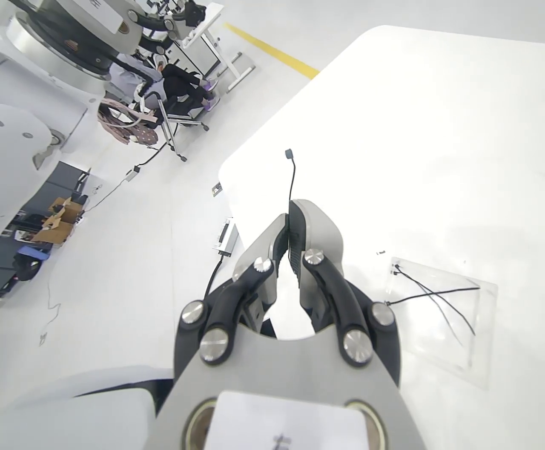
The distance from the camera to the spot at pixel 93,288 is 7ft.
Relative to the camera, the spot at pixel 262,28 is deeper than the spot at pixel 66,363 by 3ft.
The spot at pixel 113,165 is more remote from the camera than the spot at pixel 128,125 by 6ft.
